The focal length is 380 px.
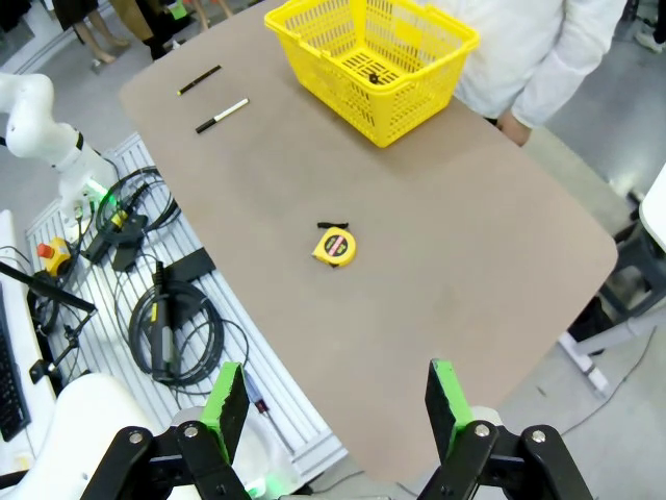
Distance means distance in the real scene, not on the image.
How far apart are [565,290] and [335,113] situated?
22.28 inches

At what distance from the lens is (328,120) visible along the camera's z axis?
0.76 m

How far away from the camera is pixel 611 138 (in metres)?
1.51

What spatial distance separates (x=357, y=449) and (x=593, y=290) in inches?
17.51

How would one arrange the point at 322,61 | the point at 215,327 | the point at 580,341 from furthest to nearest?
1. the point at 580,341
2. the point at 215,327
3. the point at 322,61

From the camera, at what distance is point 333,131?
0.74 meters

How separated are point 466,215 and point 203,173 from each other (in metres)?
0.55

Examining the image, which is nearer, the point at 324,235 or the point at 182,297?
the point at 324,235

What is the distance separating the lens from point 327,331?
1.946ft

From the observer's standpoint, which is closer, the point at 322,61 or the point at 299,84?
the point at 322,61

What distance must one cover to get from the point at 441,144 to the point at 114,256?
2.734 feet

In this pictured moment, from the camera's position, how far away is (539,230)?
1.840ft

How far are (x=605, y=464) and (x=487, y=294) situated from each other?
1.33m

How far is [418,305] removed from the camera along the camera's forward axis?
57.1cm

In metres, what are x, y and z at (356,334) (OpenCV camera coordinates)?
(0.046, 0.113, 0.580)

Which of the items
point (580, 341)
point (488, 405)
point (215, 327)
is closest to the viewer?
point (488, 405)

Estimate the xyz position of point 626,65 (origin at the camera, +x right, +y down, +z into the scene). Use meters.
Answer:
(1.941, -1.270, 1.637)

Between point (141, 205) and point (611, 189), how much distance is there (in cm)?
193.7

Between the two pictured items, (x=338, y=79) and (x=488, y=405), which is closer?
(x=488, y=405)

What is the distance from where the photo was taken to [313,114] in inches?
30.54

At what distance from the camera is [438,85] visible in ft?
1.97

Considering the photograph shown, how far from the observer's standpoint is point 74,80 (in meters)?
2.83

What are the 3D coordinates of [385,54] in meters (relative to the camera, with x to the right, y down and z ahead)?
(0.135, -0.471, 0.771)
